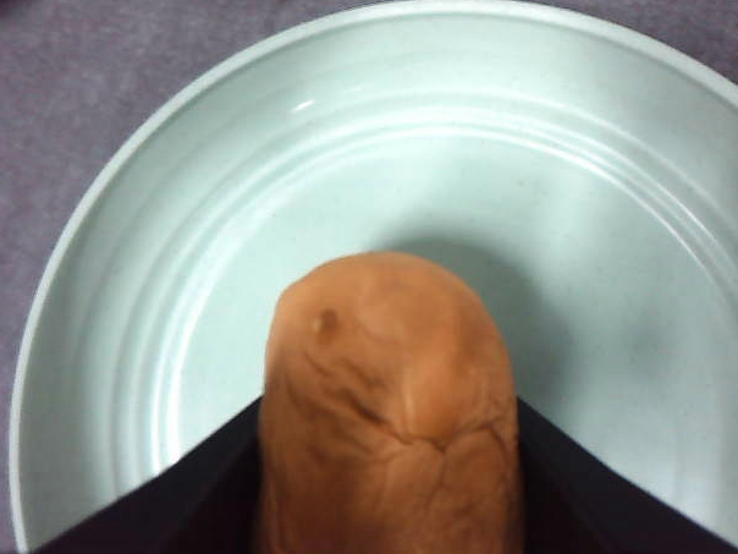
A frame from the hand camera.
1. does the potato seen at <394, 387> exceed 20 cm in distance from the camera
No
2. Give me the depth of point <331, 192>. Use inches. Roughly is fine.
6 in
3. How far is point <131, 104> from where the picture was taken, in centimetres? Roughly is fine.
17 cm
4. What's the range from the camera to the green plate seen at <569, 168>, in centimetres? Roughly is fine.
13 cm
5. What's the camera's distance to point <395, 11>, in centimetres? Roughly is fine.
12 cm
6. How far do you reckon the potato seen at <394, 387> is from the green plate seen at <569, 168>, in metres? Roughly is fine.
0.08 m
